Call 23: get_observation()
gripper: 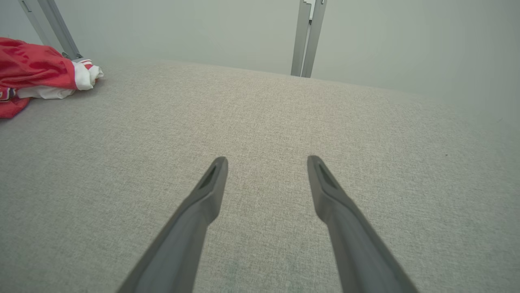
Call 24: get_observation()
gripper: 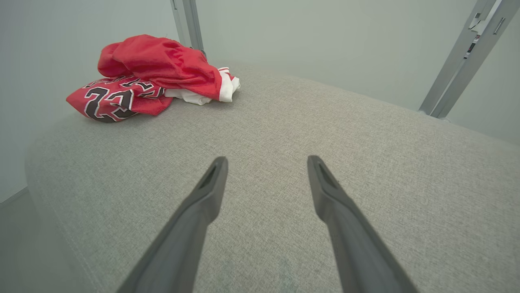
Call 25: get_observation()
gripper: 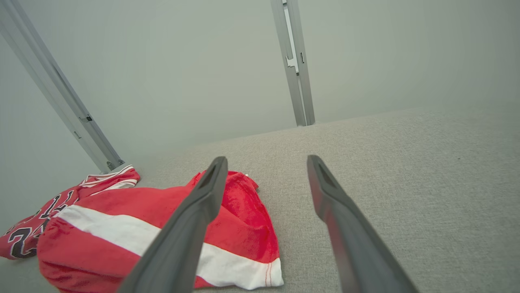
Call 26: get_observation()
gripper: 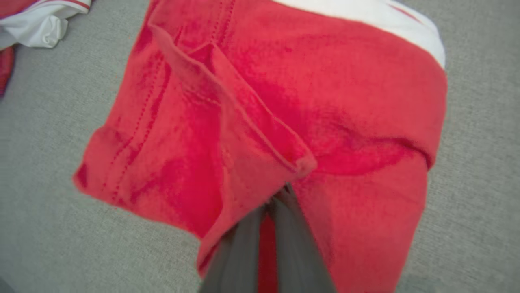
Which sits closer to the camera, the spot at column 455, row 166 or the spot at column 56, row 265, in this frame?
The spot at column 455, row 166.

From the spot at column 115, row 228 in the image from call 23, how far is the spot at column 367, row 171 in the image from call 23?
About 11 inches.

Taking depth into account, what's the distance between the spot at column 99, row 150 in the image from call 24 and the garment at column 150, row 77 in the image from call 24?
About 5 inches.

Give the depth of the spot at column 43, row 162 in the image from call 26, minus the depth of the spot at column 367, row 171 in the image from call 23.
-3 inches.

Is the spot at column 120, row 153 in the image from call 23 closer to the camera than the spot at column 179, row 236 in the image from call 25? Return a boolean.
False

